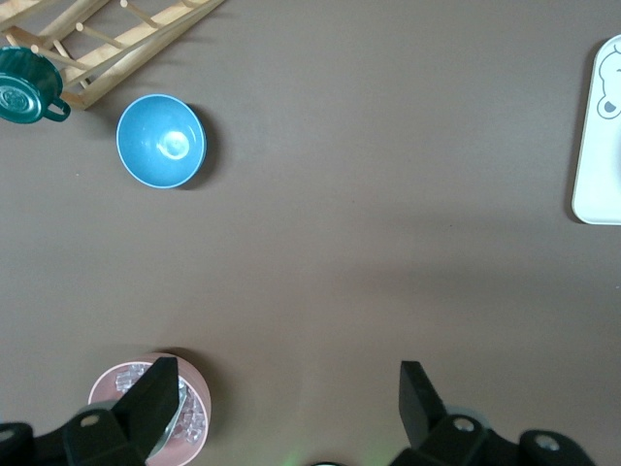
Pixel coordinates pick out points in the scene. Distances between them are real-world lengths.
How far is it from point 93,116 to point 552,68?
70.7 centimetres

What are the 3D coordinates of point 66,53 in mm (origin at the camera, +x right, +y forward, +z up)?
(-388, 586, 288)

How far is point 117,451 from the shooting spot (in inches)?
3.38

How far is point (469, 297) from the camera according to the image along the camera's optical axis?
610 millimetres

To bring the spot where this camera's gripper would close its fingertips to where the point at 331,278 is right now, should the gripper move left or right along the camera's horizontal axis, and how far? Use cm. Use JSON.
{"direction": "right", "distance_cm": 4.0}

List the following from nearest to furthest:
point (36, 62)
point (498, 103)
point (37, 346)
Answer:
point (36, 62), point (498, 103), point (37, 346)

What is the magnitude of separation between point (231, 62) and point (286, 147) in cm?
15.2

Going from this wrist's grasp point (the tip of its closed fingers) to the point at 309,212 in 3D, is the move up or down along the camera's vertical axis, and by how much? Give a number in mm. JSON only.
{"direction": "up", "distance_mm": 103}

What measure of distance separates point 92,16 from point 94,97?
4.82 inches

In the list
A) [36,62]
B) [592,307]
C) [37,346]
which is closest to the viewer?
[36,62]

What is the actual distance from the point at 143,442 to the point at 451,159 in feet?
1.829

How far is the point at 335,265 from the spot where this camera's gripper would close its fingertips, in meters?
0.456

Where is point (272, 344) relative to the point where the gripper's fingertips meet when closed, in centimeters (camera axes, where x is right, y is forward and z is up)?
(-6.1, 48.6, -12.3)

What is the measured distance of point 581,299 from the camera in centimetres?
59.8

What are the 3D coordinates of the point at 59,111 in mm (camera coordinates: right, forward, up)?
(-407, 597, 202)

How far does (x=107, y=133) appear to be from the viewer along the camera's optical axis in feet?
1.990

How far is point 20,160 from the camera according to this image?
0.625 meters

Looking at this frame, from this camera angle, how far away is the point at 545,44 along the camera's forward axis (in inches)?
21.08

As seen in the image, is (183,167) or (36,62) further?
(183,167)

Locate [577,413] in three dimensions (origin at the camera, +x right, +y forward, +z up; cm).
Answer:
(44.8, 63.2, -29.8)

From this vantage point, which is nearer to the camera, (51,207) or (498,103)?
(498,103)

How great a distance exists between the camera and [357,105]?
57.0cm

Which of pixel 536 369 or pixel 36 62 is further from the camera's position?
pixel 536 369

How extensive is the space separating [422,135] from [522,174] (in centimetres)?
16.4

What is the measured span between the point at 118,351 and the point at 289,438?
0.347 metres

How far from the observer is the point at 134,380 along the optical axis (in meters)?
0.640

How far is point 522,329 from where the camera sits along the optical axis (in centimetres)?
61.4
